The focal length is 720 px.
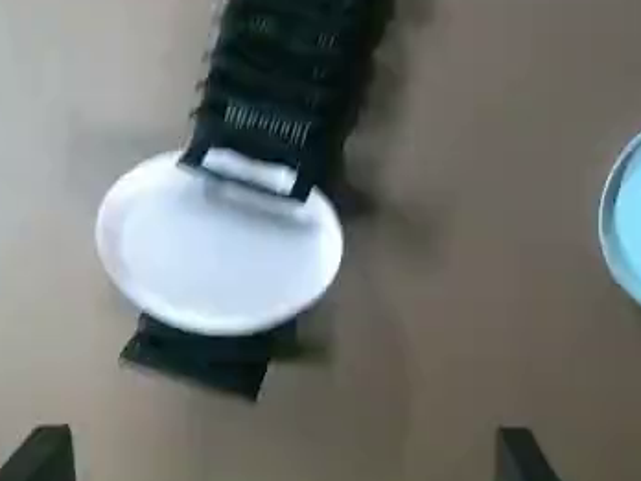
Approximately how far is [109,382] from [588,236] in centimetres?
45.8

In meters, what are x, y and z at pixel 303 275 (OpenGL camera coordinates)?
(-0.013, -0.025, -0.533)

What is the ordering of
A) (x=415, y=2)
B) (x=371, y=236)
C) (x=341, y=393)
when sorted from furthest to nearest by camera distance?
(x=341, y=393) → (x=371, y=236) → (x=415, y=2)

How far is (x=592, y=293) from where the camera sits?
2.039ft

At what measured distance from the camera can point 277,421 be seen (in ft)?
2.24

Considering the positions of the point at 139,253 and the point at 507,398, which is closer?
the point at 139,253

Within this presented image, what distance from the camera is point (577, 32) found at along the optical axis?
0.56 metres

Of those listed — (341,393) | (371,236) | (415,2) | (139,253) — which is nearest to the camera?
(139,253)

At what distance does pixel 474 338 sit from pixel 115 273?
0.32m

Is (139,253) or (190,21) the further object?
(190,21)

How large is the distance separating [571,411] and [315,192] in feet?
1.02

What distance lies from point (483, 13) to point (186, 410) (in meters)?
0.45

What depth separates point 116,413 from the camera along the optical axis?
698mm

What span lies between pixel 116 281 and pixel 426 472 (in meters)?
0.36

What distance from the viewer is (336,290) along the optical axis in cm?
64.3

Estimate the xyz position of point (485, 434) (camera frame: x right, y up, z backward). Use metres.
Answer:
(0.151, -0.176, -0.667)

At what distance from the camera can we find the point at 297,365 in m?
0.67

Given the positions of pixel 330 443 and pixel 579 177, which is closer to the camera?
pixel 579 177

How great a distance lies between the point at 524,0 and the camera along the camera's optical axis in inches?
22.11

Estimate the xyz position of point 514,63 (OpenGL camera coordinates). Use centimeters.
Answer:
(16.0, 14.6, -57.6)

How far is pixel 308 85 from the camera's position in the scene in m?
0.56

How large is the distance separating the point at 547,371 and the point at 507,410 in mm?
52

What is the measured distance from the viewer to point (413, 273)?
0.63m
